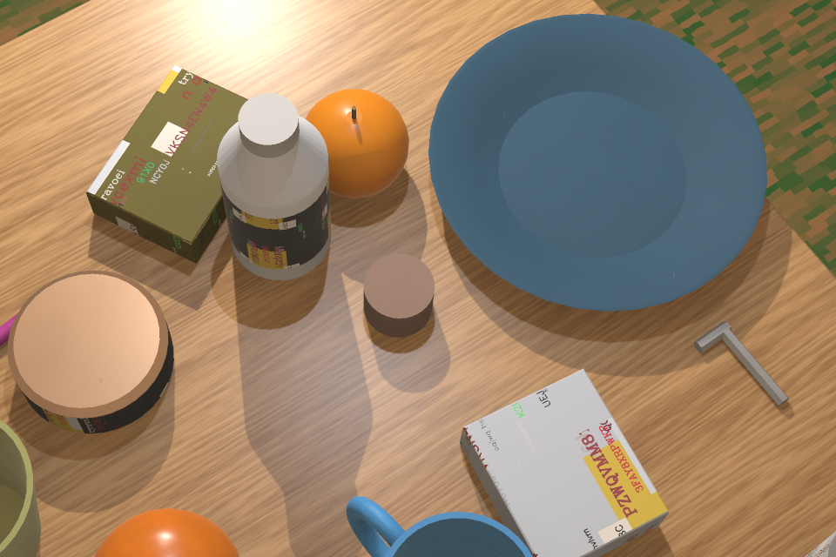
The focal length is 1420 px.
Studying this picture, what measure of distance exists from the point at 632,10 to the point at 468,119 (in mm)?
897

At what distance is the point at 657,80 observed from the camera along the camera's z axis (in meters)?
0.866

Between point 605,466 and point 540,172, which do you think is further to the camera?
point 540,172

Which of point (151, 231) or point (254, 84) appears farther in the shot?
point (254, 84)

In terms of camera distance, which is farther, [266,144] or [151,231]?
[151,231]

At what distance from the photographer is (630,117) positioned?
86.4 cm

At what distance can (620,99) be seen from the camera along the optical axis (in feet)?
2.850

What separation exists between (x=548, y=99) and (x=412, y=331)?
0.175 meters

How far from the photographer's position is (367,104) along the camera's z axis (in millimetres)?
799

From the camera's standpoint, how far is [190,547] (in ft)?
2.231

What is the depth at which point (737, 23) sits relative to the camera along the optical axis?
168.3 centimetres

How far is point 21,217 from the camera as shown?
0.825 metres

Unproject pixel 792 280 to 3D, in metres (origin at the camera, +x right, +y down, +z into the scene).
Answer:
(0.217, 0.001, 0.827)

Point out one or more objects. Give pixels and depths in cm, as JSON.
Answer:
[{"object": "box", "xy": [171, 166], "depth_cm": 81.1}, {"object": "bottle", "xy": [275, 189], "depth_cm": 72.6}]

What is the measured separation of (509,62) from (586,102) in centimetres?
5.3

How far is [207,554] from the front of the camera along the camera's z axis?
0.682 meters

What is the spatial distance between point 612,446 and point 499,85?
0.779 feet

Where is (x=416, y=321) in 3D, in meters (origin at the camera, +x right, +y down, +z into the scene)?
(-0.001, 0.024, 0.788)
